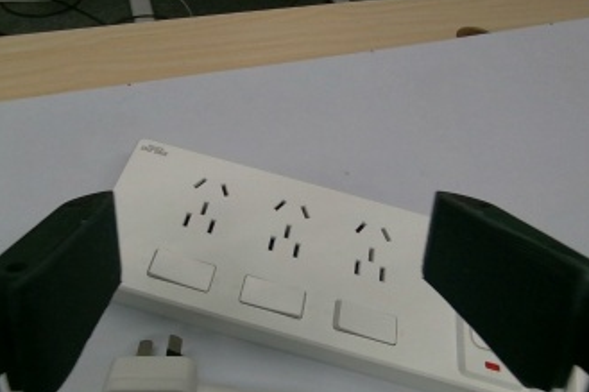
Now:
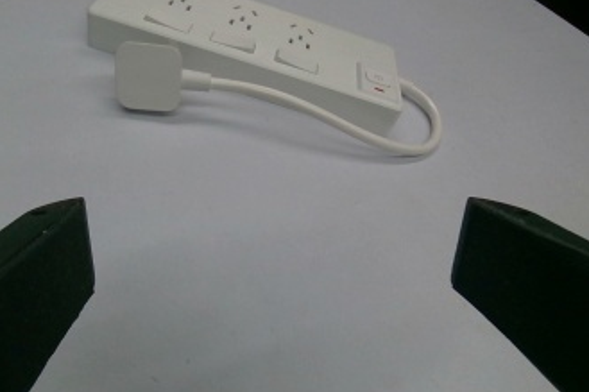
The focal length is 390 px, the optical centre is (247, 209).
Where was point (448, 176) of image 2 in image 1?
out of view
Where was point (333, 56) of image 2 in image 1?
[421, 290]
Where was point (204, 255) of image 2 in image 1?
out of view
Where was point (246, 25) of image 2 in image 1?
[292, 247]
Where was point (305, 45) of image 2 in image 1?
[378, 274]
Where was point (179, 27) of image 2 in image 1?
[197, 282]
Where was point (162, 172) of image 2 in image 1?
out of view
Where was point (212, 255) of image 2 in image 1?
out of view
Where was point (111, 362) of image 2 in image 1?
out of view
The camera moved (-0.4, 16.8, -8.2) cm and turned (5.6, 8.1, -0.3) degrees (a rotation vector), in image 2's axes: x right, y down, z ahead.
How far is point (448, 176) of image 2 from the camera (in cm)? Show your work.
Match in image 1: out of view, so can't triangulate
Depth ~ 26.5 cm
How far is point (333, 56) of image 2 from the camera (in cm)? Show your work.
Match in image 1: (421, 290)
Lens distortion: small
With the camera's turn undone = (421, 290) rotated by (-5.6, -8.1, 0.3) degrees = (361, 326)
Disparity in y = 326 - 56 = 270 px
Pixels from centre = 326 - 209 = 117 px
Depth = (focal length * move down - pixels from centre * move ahead) / disparity = (390 * 16.8 - 117 * (-8.2)) / 270 = (6552 - (-959.4)) / 270 = 7511.4 / 270 = 27.8 cm
